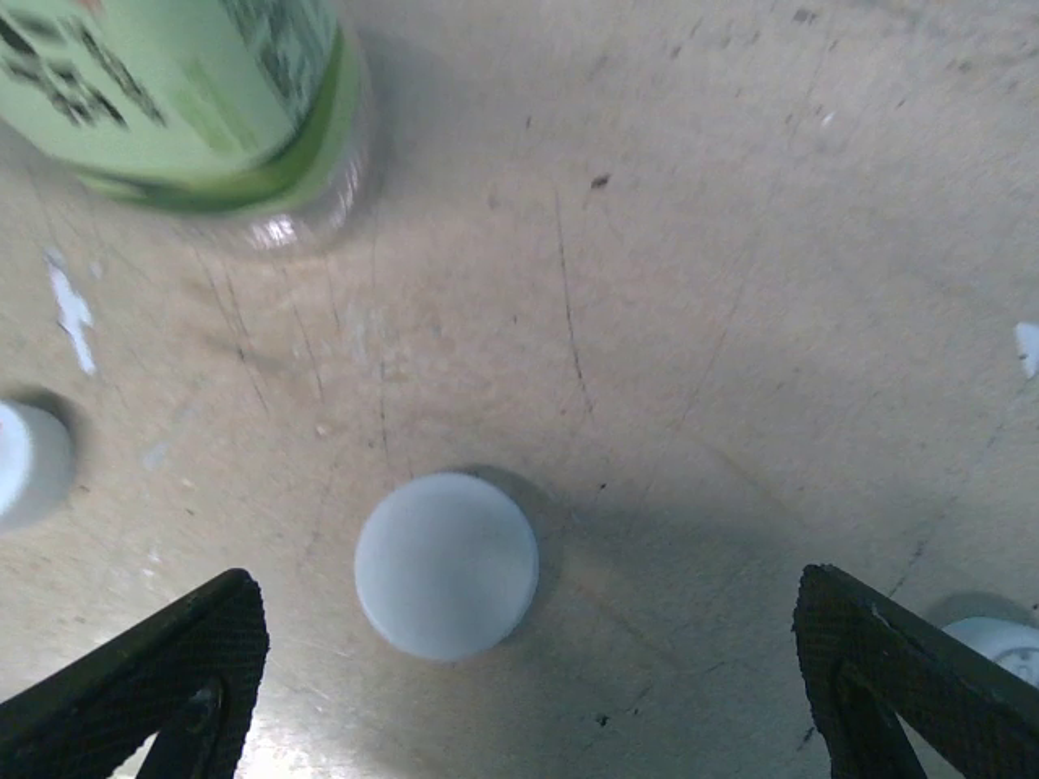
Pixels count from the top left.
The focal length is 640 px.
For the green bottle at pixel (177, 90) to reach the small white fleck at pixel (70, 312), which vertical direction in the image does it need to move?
down
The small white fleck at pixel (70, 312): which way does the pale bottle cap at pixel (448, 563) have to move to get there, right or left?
left
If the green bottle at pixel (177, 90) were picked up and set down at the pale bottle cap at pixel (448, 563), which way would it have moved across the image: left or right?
right
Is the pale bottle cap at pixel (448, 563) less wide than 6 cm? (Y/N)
Y
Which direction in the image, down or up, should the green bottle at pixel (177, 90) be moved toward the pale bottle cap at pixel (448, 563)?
down
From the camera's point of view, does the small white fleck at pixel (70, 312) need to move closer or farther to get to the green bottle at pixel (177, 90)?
closer
